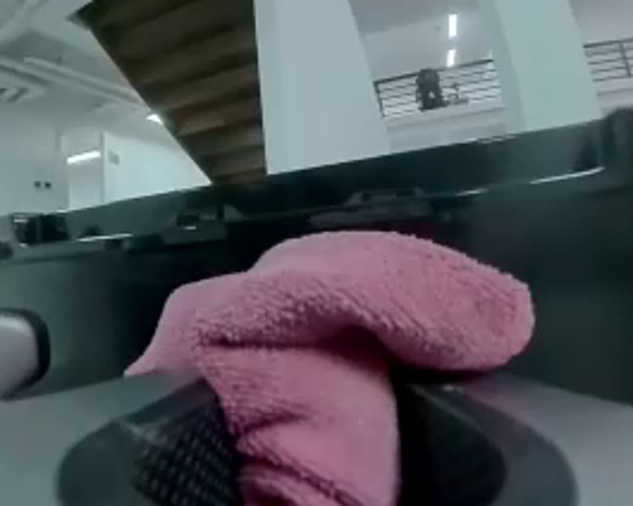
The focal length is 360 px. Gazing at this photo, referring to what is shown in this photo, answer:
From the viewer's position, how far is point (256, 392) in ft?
0.28

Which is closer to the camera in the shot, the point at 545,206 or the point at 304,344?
the point at 304,344

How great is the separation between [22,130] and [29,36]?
1.06 m

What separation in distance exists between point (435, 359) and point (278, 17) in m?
1.53

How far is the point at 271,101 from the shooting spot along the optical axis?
4.292ft

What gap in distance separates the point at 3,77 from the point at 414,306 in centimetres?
336.7

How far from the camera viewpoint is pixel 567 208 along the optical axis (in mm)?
110

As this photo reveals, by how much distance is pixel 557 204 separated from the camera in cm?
11.1

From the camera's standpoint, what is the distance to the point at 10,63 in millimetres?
1940

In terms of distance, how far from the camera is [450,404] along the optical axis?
0.274 ft

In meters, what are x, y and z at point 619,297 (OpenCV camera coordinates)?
(0.109, 0.021, 0.111)

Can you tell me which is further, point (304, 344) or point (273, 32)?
point (273, 32)

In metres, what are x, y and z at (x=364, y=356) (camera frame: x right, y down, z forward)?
(0.012, 0.026, 0.092)

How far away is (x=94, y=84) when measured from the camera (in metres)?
2.58

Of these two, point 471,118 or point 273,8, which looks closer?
point 273,8

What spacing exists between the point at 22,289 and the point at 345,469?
0.20m

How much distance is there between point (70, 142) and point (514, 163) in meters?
4.10

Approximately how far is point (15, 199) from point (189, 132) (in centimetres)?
172.2

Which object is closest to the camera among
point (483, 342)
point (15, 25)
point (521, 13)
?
point (483, 342)

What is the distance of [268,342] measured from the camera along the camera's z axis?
3.37 inches

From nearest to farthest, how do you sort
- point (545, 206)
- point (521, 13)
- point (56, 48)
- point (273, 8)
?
point (545, 206) < point (521, 13) < point (273, 8) < point (56, 48)

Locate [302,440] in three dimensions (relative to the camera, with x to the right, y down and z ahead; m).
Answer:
(-0.003, 0.046, 0.086)

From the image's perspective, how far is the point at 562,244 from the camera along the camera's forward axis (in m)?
0.11
